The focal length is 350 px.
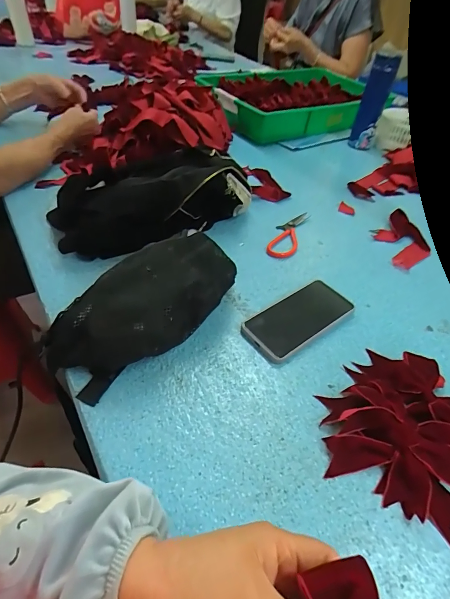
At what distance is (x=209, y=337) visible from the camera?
0.472 meters

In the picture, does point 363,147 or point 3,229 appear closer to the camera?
point 3,229

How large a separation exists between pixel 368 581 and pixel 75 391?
0.327 metres

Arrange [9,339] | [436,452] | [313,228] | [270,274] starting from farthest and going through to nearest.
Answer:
[9,339] > [313,228] > [270,274] > [436,452]

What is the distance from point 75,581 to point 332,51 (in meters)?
1.725

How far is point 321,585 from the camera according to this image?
19.5 centimetres

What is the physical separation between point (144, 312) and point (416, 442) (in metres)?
0.313

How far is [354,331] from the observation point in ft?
1.632

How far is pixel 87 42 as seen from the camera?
1.569m

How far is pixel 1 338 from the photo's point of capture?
0.880 m

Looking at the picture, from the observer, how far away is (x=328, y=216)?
2.335 feet

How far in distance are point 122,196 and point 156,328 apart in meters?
0.264

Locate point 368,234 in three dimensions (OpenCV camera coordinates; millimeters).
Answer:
(273, -123, 672)

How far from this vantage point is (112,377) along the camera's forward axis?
0.410m

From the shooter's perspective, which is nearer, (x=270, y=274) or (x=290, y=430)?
(x=290, y=430)

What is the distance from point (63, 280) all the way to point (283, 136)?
0.724 metres

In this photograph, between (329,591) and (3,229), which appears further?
(3,229)

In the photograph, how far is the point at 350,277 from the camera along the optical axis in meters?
0.579

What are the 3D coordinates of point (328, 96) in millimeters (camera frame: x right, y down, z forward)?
(331, -651, 1133)

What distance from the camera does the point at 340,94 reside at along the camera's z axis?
113.9 cm

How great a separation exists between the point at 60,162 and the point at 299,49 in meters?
1.136

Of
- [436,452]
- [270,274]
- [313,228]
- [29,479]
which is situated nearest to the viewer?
[29,479]

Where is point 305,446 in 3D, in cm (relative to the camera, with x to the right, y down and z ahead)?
(8.6, 15.7, 37.8)
